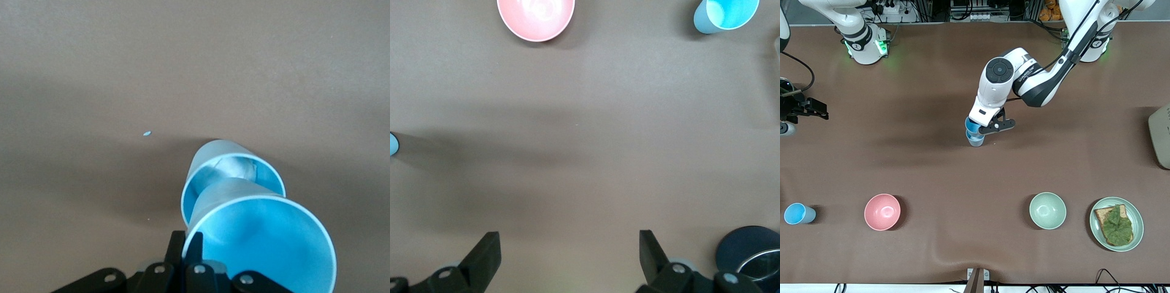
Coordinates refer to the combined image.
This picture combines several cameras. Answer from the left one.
Between pixel (317, 7) and the held cup at (260, 243), which is further from where the shot was taken?
pixel (317, 7)

camera to pixel (365, 88) distance pls
10.5 in

Estimate depth: pixel (17, 250).
11.4 in

Report the depth value at pixel (381, 58).
10.3 in

